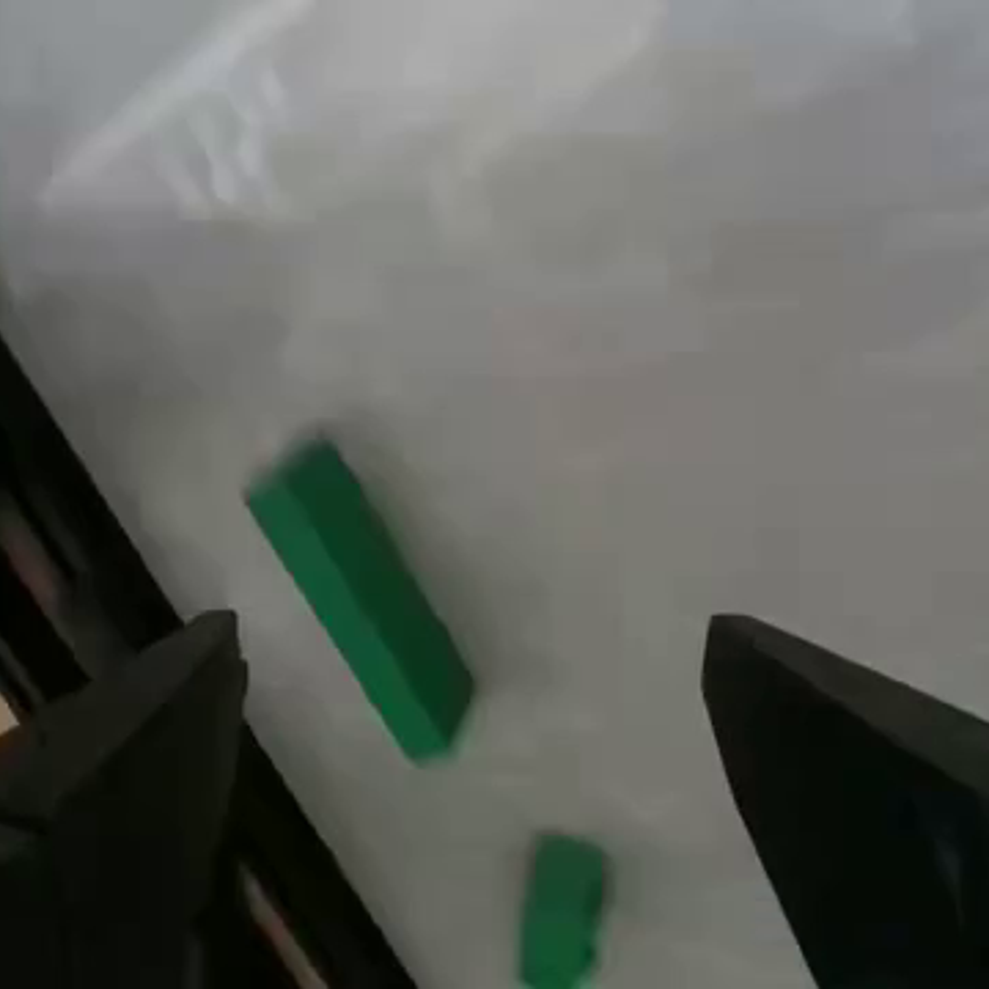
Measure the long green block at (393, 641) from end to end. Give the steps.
Actual span ≈ 9.0 cm
Edges: (282, 462), (455, 739)
Span in pixels = √((455 - 282)² + (739 - 462)²) = 327 px
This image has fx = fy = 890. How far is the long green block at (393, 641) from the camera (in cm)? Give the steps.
Distance = focal length · actual span / span in pixels = 890 · 9.0 / 327 = 24.5 cm
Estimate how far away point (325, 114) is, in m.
0.216
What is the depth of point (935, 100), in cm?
17.8
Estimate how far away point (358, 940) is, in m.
0.323
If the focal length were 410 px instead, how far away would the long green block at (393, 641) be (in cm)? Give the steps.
Distance = focal length · actual span / span in pixels = 410 · 9.0 / 327 = 11.3 cm
